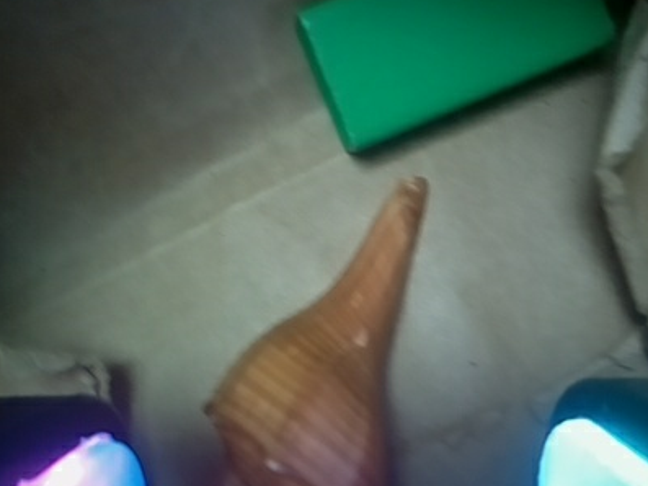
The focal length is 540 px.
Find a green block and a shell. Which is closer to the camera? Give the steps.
Green block: at (464, 25), depth ≈ 10.7 cm
Shell: at (296, 411), depth ≈ 8.3 cm
Compare the depths: 8.3 < 10.7
Closer: shell
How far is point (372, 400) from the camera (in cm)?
8.9
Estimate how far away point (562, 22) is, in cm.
10.7
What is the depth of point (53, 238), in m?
0.12
